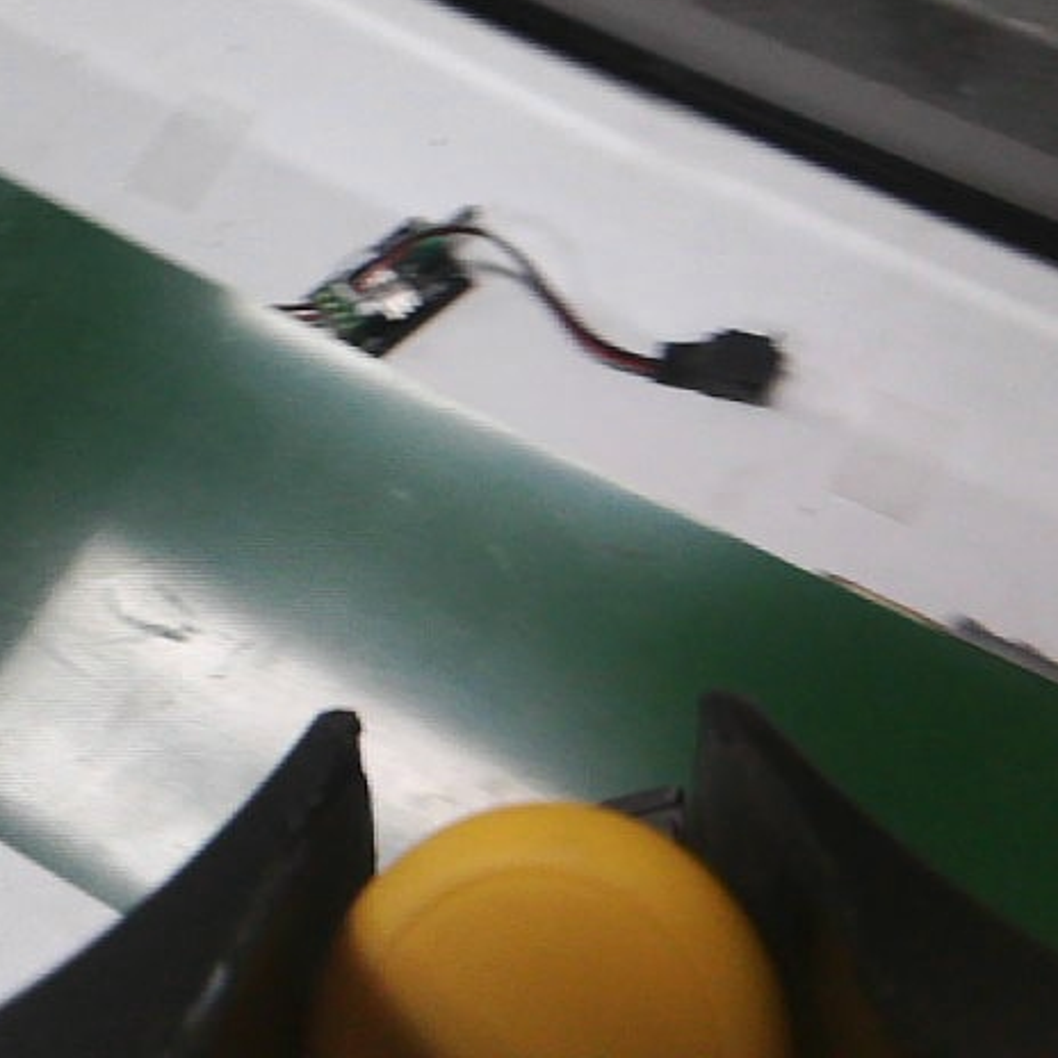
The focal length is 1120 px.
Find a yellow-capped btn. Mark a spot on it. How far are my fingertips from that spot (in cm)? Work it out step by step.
Where the fingertips would meet: pixel (550, 792), depth ≈ 11.7 cm
Yellow-capped btn: pixel (546, 931), depth ≈ 8.7 cm
Forward = object depth − fingertip depth = 8.7 − 11.7 = -3.0 cm
Right of the fingertips ≈ -0.1 cm
Down from the fingertips ≈ 0.3 cm
Distance = √(forward² + right² + down²) = √((-3.0)² + (-0.1)² + 0.3²) = 3.0 cm
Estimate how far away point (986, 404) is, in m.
0.360
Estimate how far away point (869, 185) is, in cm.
39.0
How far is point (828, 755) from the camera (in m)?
0.265
